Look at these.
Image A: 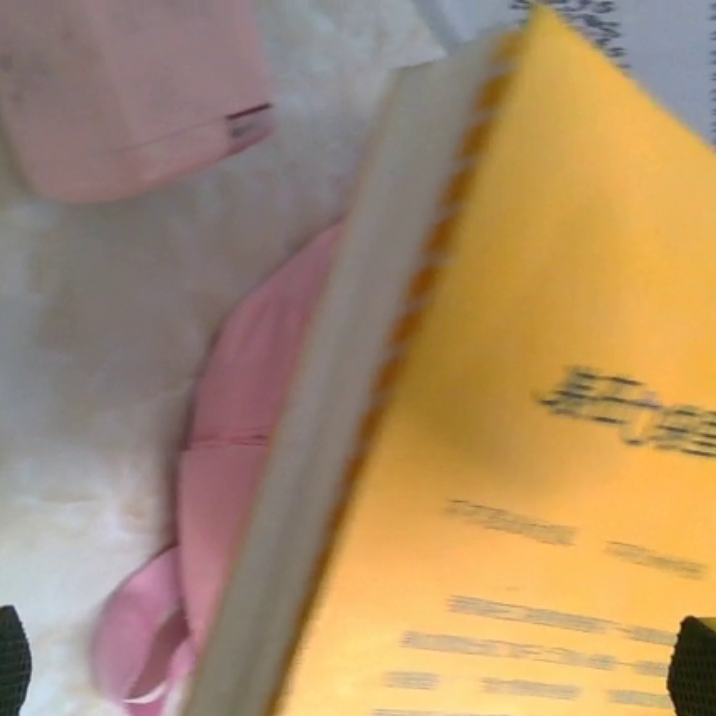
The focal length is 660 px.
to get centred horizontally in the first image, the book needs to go left.
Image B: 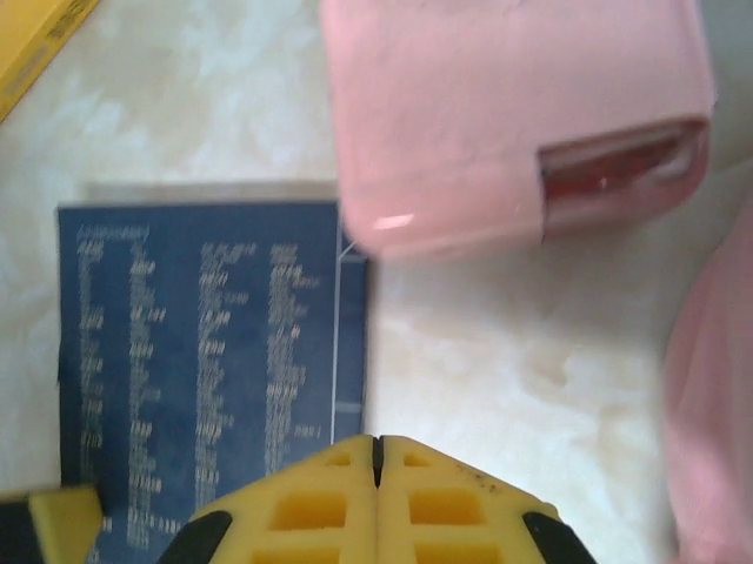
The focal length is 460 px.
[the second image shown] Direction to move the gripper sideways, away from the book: right.
